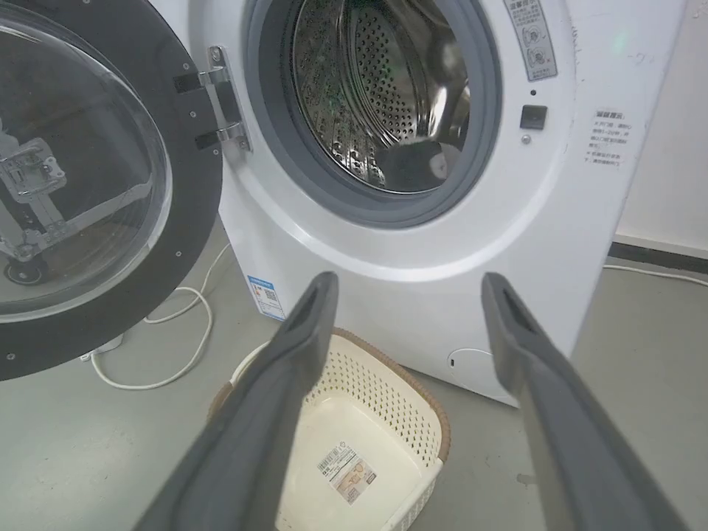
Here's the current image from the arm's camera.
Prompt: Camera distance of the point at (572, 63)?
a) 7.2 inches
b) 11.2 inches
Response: b)

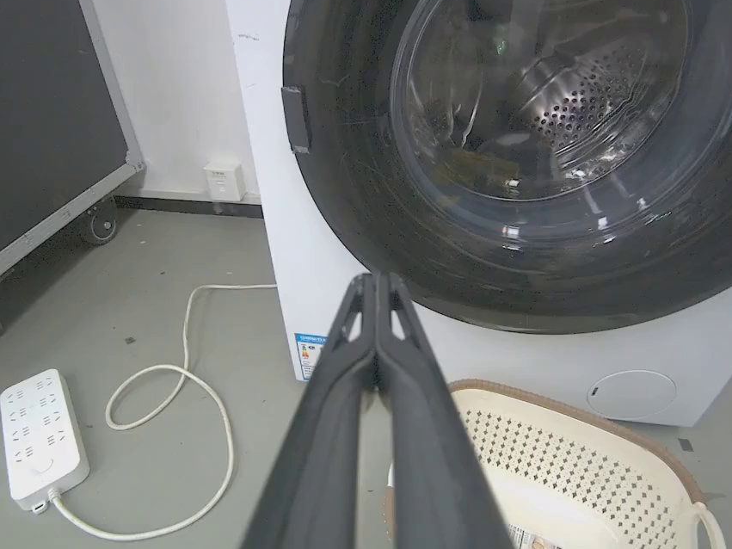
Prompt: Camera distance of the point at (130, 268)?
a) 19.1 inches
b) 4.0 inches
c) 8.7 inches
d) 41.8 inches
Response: d)

